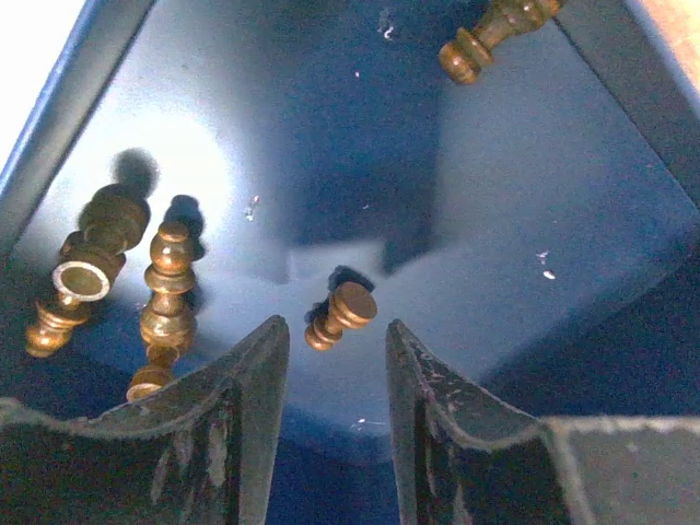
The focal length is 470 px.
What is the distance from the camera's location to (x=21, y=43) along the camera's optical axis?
4.58 inches

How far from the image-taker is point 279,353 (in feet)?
0.43

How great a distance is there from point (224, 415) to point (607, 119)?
12.9 cm

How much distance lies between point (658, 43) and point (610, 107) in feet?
0.23

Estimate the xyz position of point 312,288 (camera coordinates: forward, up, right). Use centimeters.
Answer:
(16.6, -0.9, -1.3)

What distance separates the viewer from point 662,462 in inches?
1.24

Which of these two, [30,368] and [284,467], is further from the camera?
[284,467]

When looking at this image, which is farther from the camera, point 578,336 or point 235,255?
point 578,336

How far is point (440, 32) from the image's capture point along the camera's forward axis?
0.389 ft

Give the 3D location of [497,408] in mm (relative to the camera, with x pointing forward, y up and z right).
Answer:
(76, -24, 24)

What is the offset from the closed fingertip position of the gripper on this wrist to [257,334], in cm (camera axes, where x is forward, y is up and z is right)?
(-2.7, 0.0, -1.9)

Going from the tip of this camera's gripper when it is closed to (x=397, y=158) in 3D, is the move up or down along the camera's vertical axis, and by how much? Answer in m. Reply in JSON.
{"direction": "up", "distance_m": 0.049}

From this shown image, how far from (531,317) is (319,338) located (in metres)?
0.08

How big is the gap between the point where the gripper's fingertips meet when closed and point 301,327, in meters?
0.03

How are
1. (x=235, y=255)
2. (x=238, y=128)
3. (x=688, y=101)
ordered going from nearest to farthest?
(x=688, y=101)
(x=238, y=128)
(x=235, y=255)

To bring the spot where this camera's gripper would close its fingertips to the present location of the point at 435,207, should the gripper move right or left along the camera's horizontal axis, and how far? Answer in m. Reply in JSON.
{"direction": "right", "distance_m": 0.032}

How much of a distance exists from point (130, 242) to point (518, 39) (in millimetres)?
120

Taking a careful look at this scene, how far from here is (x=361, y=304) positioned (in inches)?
6.27

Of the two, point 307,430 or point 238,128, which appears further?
point 307,430

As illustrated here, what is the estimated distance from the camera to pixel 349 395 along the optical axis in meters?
0.20

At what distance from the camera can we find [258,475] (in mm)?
106

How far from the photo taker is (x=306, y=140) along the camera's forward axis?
134 millimetres

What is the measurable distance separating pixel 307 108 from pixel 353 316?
0.07 meters

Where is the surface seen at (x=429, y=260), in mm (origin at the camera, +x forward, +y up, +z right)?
(162, 1, 27)

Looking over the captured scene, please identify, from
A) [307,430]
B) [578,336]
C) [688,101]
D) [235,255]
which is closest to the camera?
[688,101]

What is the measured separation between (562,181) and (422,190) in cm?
4.4

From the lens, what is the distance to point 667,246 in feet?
0.53
